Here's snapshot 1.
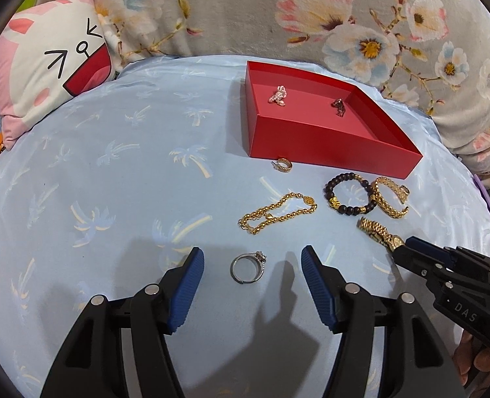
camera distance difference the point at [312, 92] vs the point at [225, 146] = 14.8 centimetres.
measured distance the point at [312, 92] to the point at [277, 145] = 26.0 centimetres.
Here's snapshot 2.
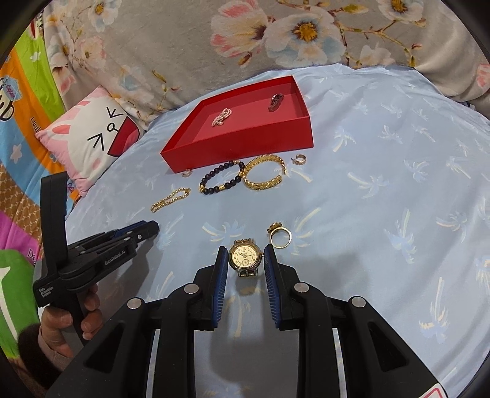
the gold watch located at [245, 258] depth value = 11.8 centimetres.
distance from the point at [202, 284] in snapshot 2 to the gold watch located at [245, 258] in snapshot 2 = 4.1 centimetres.
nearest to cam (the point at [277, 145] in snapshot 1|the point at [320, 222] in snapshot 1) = The point at [320, 222] in snapshot 1.
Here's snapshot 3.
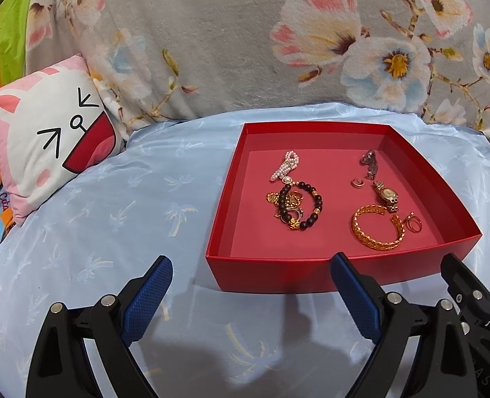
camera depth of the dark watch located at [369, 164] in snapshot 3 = 26.6 centimetres.
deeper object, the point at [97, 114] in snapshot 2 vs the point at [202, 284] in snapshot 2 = The point at [97, 114] in snapshot 2.
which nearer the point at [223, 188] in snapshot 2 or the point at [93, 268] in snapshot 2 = The point at [93, 268] in snapshot 2.
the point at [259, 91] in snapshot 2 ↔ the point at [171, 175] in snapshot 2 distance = 28.7 centimetres.
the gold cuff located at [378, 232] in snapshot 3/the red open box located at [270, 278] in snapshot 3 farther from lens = The gold cuff.
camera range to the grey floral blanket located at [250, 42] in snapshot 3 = 32.0 centimetres.
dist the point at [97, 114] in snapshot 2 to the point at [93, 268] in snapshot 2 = 68.1 centimetres.
